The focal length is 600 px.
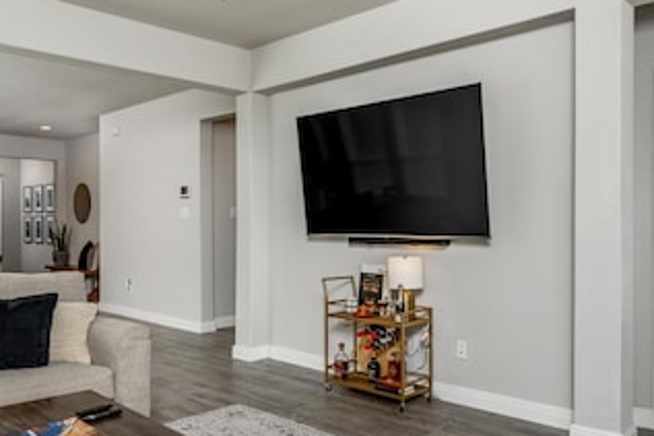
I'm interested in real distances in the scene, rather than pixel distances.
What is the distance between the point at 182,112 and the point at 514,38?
13.4ft

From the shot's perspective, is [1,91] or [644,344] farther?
[1,91]

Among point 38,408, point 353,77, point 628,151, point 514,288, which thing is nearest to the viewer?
point 38,408

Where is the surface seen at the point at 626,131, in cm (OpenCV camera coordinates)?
(158, -45, 311)

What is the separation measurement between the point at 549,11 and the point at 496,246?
4.71ft

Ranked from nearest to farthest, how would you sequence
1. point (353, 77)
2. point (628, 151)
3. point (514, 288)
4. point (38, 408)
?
point (38, 408)
point (628, 151)
point (514, 288)
point (353, 77)

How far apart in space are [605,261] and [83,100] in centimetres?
613

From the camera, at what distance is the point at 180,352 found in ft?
18.5

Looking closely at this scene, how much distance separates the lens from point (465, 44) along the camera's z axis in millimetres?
3929

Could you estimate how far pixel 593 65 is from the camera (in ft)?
10.4

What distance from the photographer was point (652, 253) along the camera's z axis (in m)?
3.48

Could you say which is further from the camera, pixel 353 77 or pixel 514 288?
pixel 353 77

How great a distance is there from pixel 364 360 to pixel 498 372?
97cm

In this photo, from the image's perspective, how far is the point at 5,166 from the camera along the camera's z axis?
10493mm

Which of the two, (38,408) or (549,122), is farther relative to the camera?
(549,122)

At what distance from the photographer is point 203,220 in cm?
650

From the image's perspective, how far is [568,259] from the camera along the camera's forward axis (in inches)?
137

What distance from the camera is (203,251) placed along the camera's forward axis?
649cm

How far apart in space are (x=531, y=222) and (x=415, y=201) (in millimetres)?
793

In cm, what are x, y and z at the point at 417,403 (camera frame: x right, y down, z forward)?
(62, 126, 401)

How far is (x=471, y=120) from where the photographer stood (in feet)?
12.2

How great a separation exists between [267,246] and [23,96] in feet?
12.0

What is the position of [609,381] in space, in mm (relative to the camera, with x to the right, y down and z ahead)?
(1494, 861, 3094)
